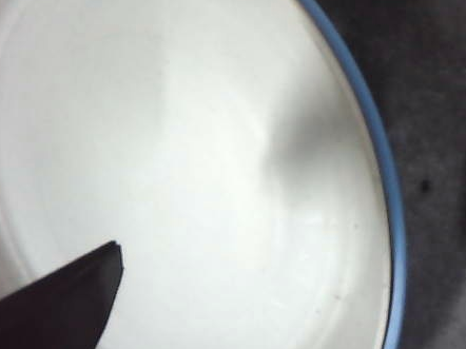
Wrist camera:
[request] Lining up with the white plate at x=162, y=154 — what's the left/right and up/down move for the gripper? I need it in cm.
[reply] left by 5.0, up by 0.4
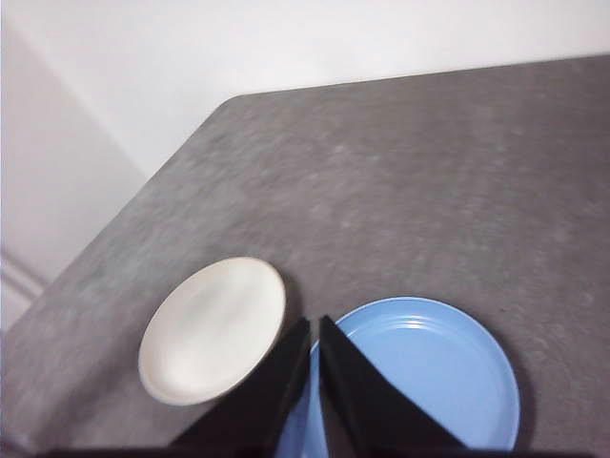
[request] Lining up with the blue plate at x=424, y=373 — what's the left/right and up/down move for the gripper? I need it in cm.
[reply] right by 10.4, down by 20.0
